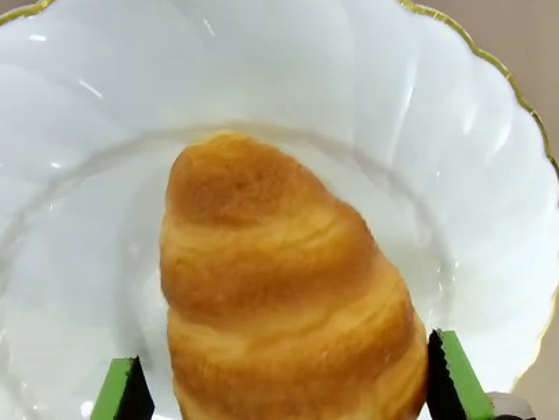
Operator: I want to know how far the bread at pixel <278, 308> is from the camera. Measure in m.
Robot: 0.101
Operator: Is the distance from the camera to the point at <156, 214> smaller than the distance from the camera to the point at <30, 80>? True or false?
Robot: False
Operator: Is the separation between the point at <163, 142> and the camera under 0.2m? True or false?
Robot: True
